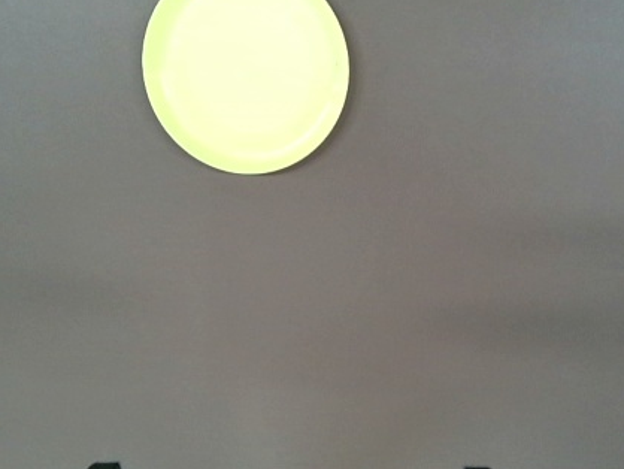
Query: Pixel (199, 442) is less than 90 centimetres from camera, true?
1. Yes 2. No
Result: 1.
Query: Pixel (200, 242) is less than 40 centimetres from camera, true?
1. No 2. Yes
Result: 1.
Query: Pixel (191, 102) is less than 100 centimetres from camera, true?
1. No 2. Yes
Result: 2.
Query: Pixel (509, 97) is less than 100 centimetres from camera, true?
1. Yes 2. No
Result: 1.
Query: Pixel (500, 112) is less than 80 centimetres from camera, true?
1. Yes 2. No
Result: 1.
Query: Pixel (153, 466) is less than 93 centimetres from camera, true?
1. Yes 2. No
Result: 1.
